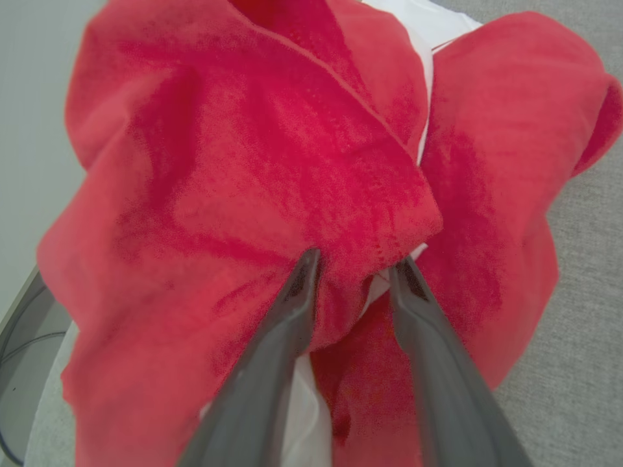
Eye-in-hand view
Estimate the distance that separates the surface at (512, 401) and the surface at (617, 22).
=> 185 millimetres
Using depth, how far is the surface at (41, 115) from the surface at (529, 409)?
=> 625 millimetres
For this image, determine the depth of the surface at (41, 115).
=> 471 millimetres
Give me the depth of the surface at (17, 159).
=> 456 millimetres
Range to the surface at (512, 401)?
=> 97 millimetres
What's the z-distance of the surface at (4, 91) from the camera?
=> 473 millimetres
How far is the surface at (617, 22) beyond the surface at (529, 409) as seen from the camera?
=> 37 millimetres
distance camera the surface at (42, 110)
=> 474 millimetres
